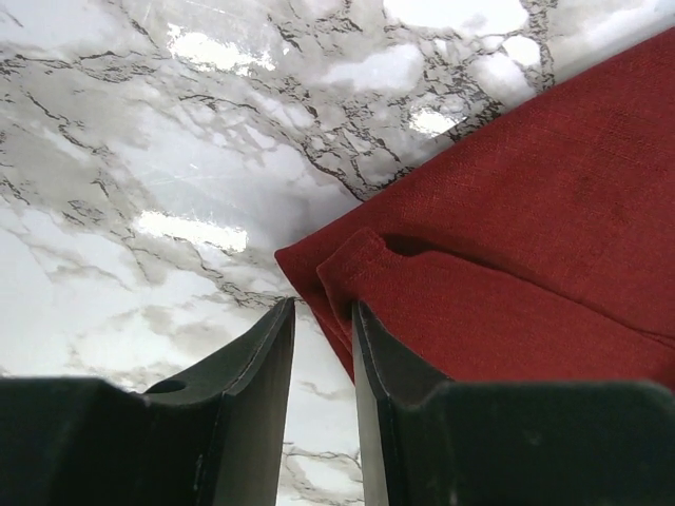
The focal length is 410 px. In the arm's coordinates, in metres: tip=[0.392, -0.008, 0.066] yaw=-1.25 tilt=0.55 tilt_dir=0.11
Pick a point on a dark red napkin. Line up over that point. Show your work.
Dark red napkin: pixel (517, 260)
Where the gripper would land: (317, 281)
Offset right in the picture: about 0.099 m
Offset up in the picture: about -0.001 m
Picture right, in the arm's axes = (cos(yaw), sin(yaw)) = (cos(-1.25), sin(-1.25)) = (0.315, -0.949)
Picture up, in the arm's axes = (-sin(yaw), cos(yaw)) = (0.949, 0.315)
Move = offset right * picture right + offset up * picture up = 0.099 * (0.315, -0.949) + (-0.001) * (0.949, 0.315) = (0.030, -0.094) m
New position = tip + move = (0.392, -0.008) + (0.030, -0.094) = (0.422, -0.102) m
Length of the move = sqrt(0.030^2 + (-0.094)^2) = 0.099 m
Lined up already (within 0.02 m)? 0.099 >= 0.02, so no
